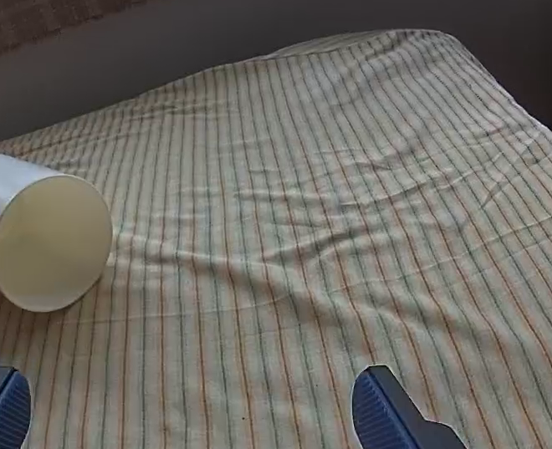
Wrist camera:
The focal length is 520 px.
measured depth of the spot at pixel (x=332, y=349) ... 21.1 centimetres.
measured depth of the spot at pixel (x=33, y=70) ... 49.2 centimetres.
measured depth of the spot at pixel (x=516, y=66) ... 63.0 centimetres.
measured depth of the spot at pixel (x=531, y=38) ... 61.1 centimetres.
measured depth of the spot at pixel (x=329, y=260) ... 24.8 centimetres.
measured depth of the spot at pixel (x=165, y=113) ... 40.1 centimetres.
